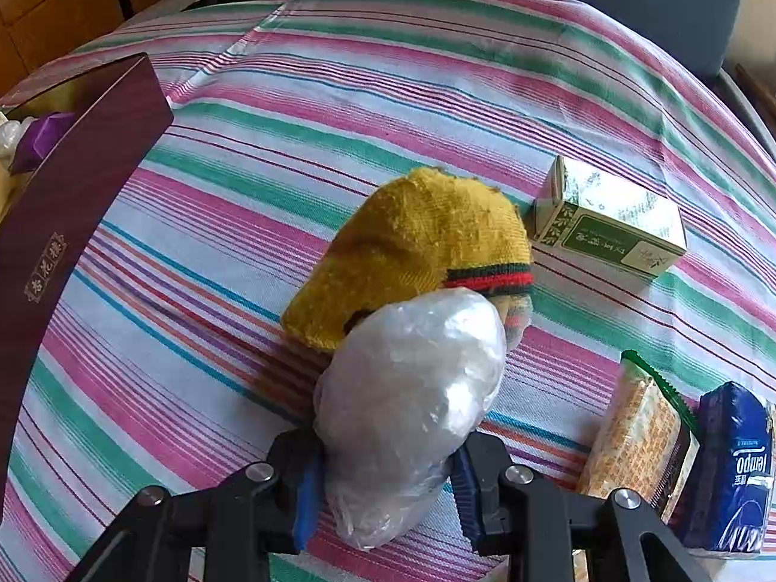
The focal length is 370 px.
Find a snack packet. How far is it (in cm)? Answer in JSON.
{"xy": [638, 434], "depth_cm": 9.2}
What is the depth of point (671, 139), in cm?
18.8
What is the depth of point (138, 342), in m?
0.125
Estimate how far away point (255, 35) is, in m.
0.245
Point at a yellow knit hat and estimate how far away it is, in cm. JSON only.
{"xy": [414, 241], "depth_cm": 9.4}
